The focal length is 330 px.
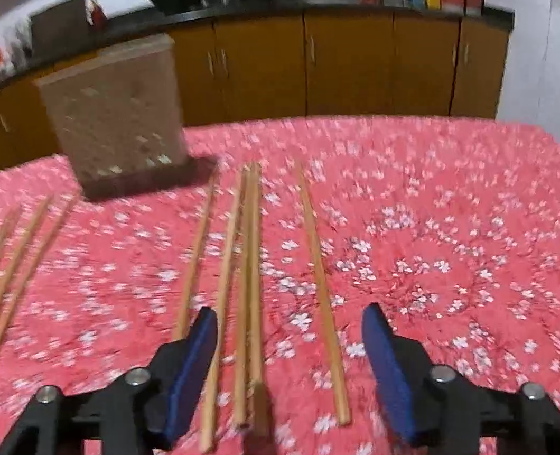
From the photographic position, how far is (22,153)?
132.0 cm

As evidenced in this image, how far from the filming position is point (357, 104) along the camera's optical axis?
1481mm

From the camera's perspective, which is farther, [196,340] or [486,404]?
[196,340]

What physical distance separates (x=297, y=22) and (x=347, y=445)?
1.45 metres

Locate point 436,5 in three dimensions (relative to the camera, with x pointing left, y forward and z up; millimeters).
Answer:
(-887, 1402, 1289)

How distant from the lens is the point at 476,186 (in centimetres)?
30.4

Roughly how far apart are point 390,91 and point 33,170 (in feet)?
4.96

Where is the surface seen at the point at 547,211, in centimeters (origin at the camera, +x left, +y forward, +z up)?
(-28.9, 26.6, 1.9)

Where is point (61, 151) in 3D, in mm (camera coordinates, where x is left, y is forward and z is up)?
(1129, 1371, 391)

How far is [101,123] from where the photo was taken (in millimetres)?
269

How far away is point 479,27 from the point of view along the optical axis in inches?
48.10

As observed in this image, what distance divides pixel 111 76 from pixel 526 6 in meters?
1.93

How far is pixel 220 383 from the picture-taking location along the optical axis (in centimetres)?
16.7

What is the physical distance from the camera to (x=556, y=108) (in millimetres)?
1095

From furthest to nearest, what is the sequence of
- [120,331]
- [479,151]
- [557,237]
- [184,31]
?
[184,31] > [479,151] > [557,237] > [120,331]

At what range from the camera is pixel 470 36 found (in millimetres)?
1252

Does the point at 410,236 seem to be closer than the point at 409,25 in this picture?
Yes

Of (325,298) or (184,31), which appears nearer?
(325,298)

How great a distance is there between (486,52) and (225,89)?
4.555ft

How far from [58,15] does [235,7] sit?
119.6 centimetres

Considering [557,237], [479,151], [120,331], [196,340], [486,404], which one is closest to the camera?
[486,404]

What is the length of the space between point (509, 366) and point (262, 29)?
1411 millimetres

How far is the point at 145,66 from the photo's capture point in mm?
240
